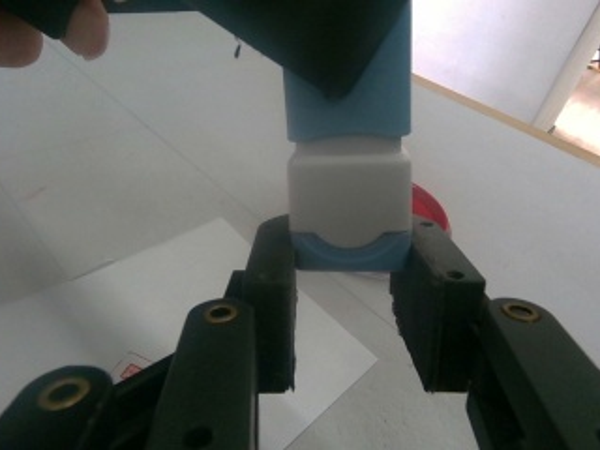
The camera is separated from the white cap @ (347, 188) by 0.080 metres.
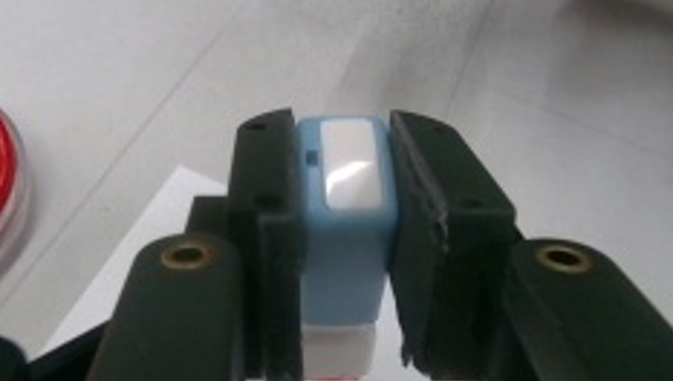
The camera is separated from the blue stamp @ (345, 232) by 0.094 metres.
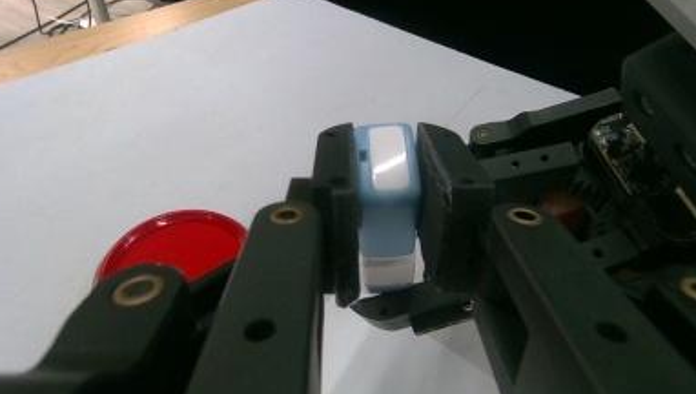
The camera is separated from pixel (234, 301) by 0.057 metres.
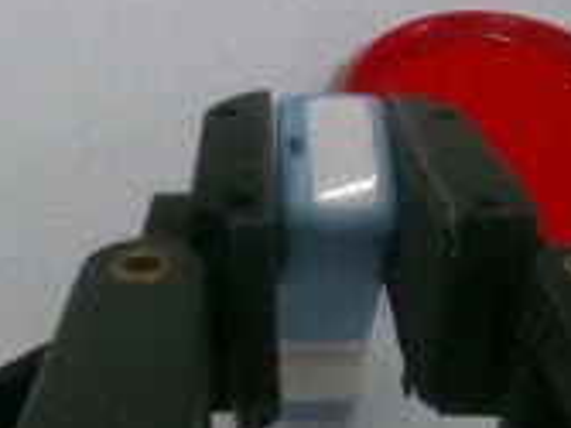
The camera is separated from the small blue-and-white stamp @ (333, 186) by 0.100 metres.
